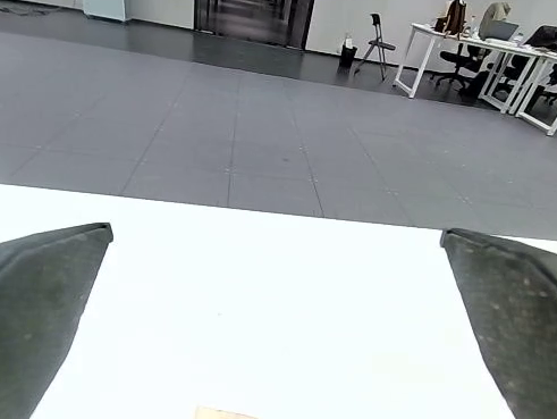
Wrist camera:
- How far is pixel (331, 353) from where the picture was taken (cm)?
- approx. 25.7 centimeters
- How far is pixel (486, 300) from where the picture was taken (cm)?
- approx. 7.7 centimeters
- How far is pixel (183, 275) from where the picture was taken (cm)?
- approx. 29.5 centimeters
